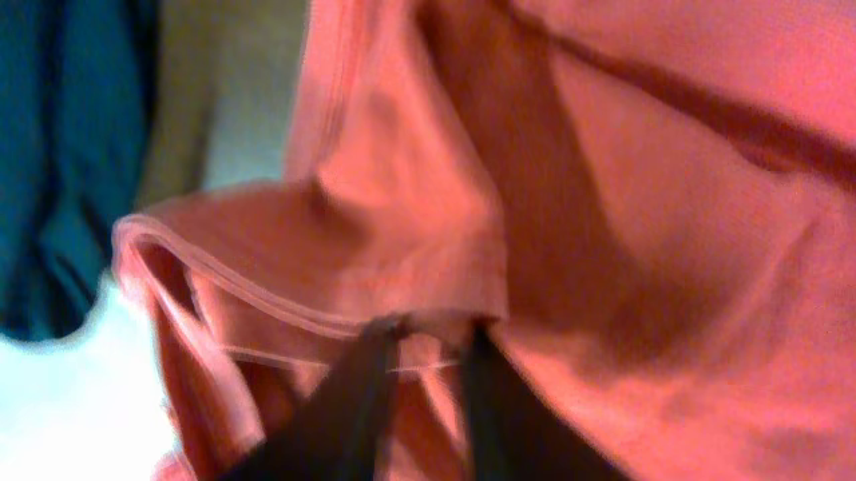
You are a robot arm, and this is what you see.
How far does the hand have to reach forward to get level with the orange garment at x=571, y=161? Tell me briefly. 3.9 cm.
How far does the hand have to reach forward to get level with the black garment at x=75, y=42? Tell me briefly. 9.8 cm.
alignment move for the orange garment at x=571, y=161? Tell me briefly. Approximately 3.8 cm right and 4.3 cm up.
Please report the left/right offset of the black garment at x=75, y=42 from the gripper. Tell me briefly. Maybe 12.6 cm left.
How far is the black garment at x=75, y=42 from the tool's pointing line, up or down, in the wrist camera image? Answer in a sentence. Nudge it 7.1 cm up.
